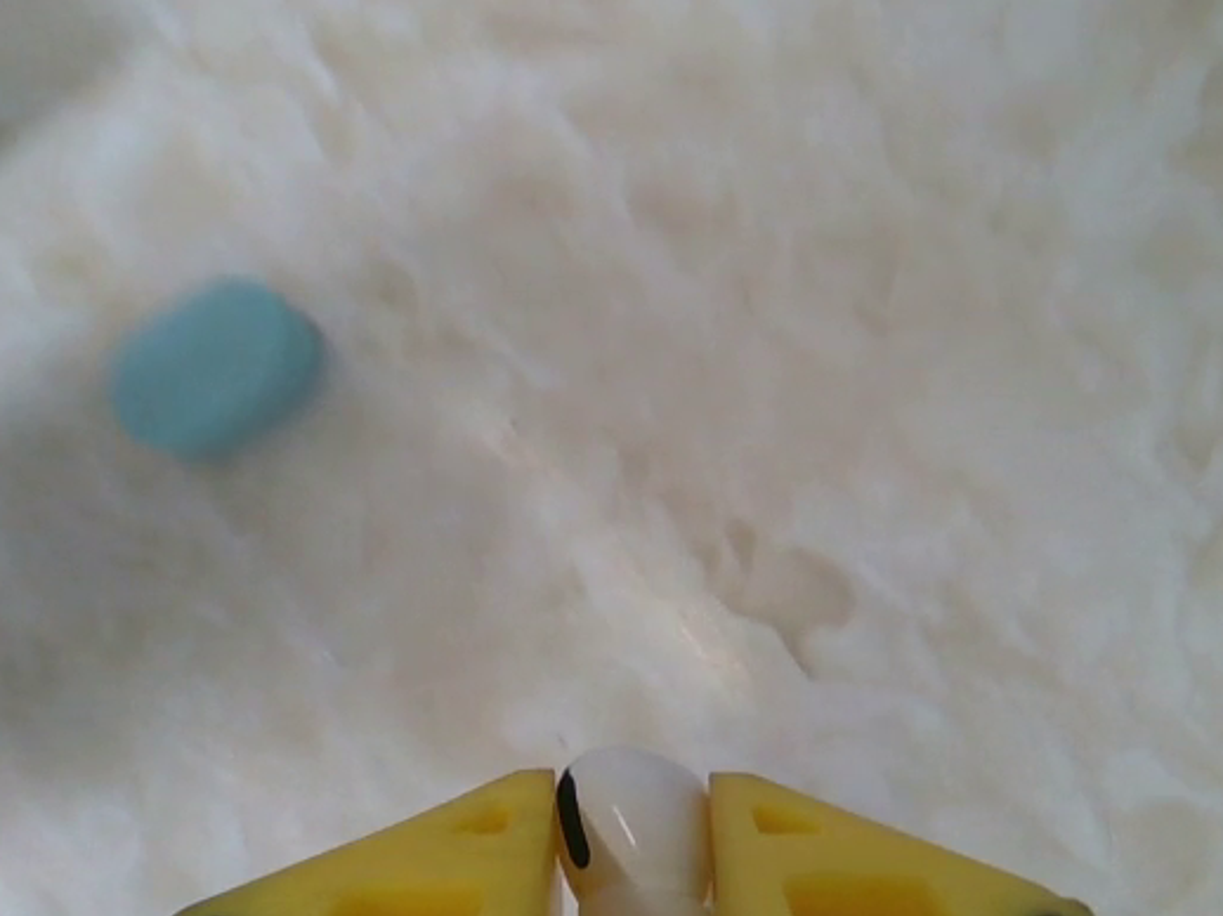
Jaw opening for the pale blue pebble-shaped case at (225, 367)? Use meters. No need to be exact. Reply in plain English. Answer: A gripper closing on the pale blue pebble-shaped case at (225, 367) needs an opening of about 0.06 m.
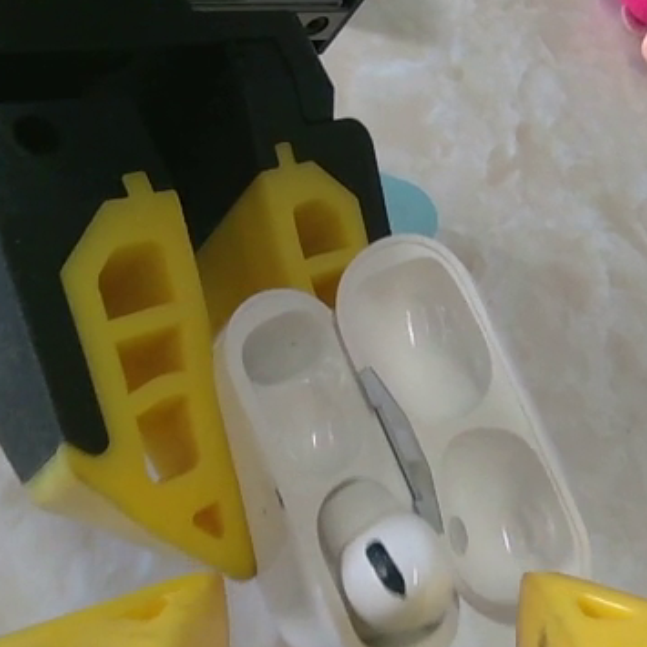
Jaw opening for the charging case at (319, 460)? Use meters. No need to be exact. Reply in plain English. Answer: A gripper closing on the charging case at (319, 460) needs an opening of about 0.05 m.
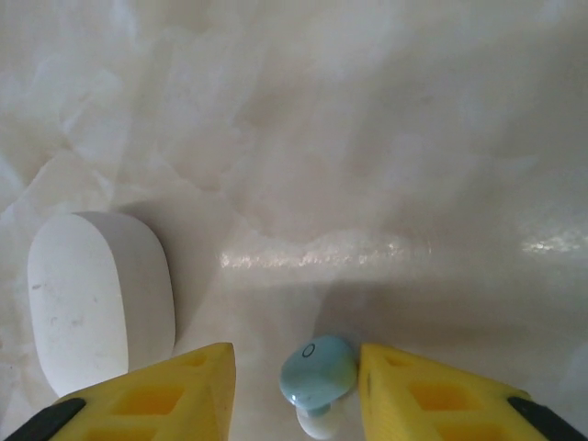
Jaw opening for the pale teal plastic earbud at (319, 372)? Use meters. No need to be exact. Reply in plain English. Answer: A gripper closing on the pale teal plastic earbud at (319, 372) needs an opening of about 0.02 m.
